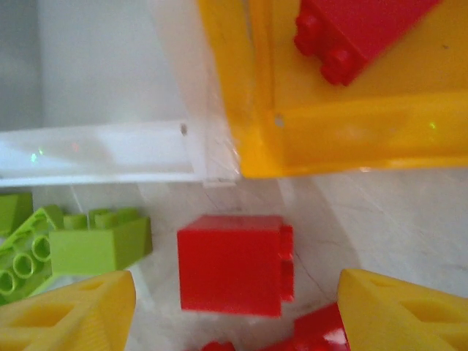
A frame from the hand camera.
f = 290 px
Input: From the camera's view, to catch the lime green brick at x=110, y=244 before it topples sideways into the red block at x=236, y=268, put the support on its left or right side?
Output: right
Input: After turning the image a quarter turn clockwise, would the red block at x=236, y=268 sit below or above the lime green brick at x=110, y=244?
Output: below
